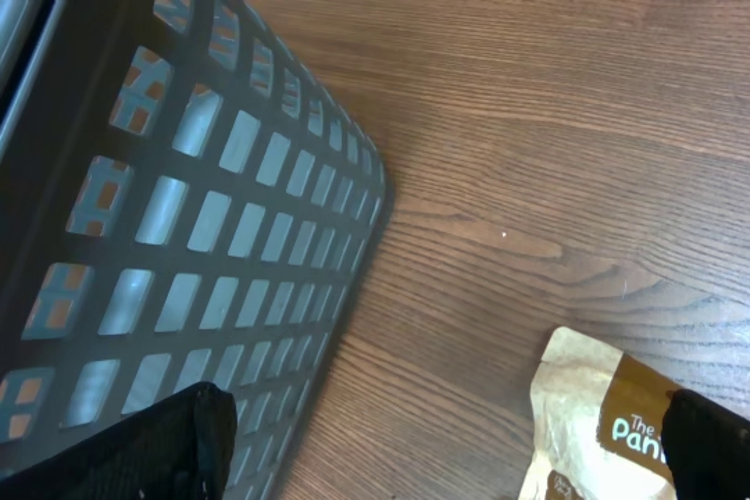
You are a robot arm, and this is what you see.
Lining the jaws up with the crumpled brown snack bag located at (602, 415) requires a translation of 9.0 centimetres to the right and 12.5 centimetres down.
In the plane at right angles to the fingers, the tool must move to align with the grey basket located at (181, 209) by 10.1 centimetres to the left and 1.0 centimetres up.
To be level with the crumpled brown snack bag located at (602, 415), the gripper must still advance 11.8 centimetres.
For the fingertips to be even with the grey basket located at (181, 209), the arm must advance 9.2 centimetres.
